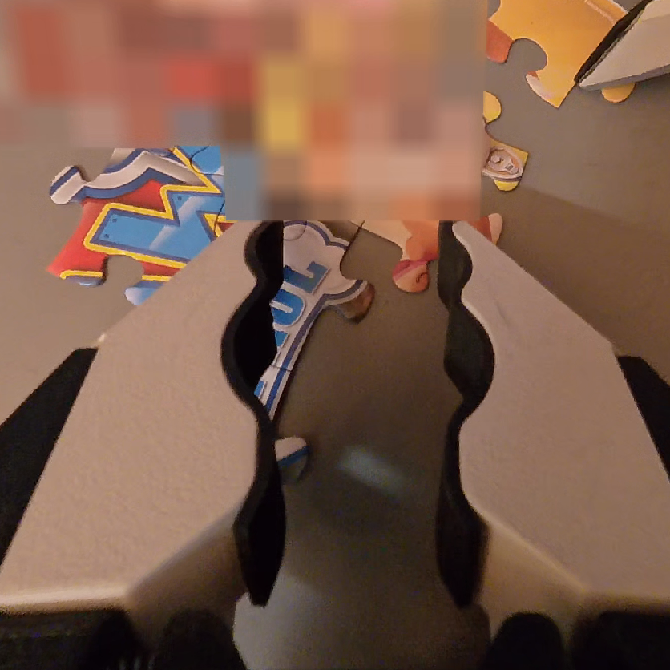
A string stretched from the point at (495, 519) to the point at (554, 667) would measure 1.6cm.
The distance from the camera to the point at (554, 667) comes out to 5.9cm.
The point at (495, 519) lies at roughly 7.1cm from the camera.
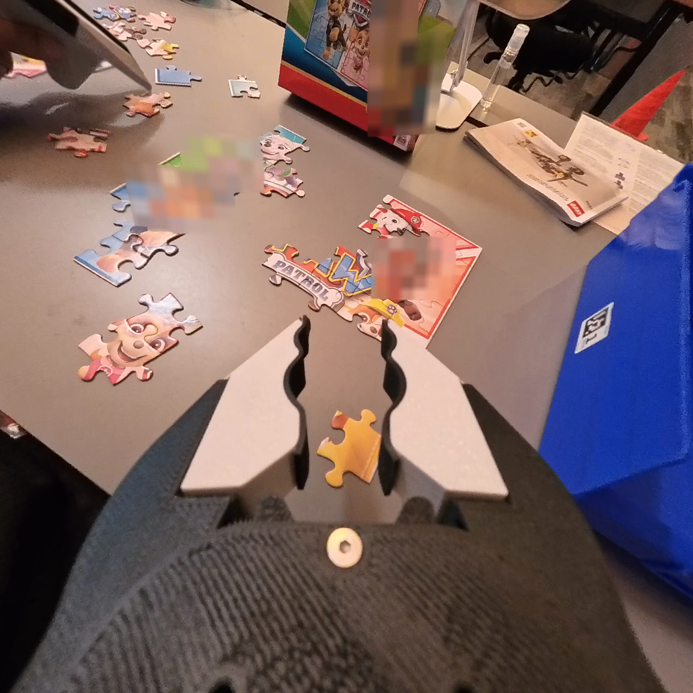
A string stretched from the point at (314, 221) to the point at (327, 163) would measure 9.4cm.
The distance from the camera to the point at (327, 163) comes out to 32.7cm.
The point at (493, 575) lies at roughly 4.7cm from the camera.
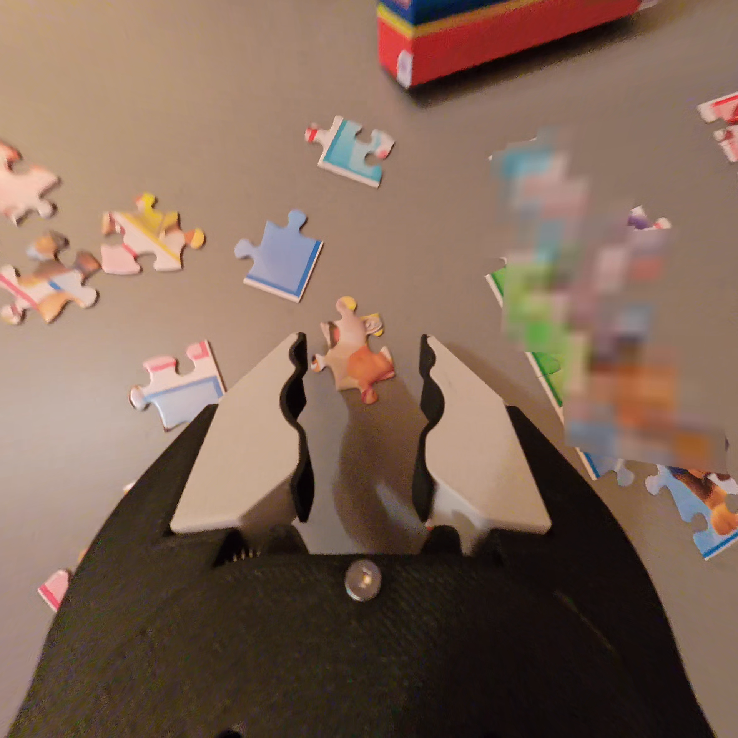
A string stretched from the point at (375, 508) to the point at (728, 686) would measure 21.5cm.
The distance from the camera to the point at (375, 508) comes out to 16.1cm.
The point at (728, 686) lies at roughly 16.7cm from the camera.
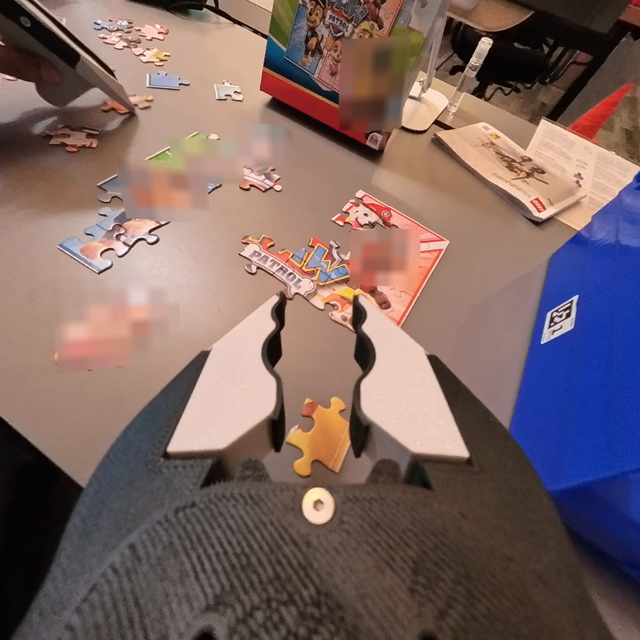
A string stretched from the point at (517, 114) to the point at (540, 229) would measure 286.2cm.
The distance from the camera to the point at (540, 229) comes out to 33.8cm.
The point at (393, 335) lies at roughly 10.1cm from the camera.
